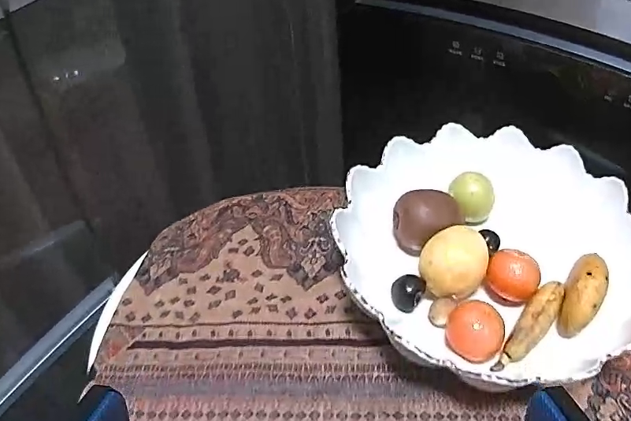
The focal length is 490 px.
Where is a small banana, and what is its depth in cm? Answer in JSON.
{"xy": [533, 322], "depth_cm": 34.2}
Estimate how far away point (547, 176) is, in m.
0.448
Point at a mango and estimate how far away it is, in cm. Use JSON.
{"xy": [583, 293], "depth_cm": 34.0}
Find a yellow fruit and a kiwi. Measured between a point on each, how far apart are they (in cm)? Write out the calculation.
Yellow fruit: pixel (454, 262), depth ≈ 36.8 cm
Kiwi: pixel (424, 216), depth ≈ 40.9 cm
Gap across the image ≈ 4.1 cm
Depth gap = 40.9 - 36.8 = 4.1 cm
Straight-line distance = sqrt(gap across the image^2 + depth gap^2) = sqrt(4.1^2 + 4.1^2) = 5.8 cm
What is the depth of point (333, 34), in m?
0.622
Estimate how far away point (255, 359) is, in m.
0.378
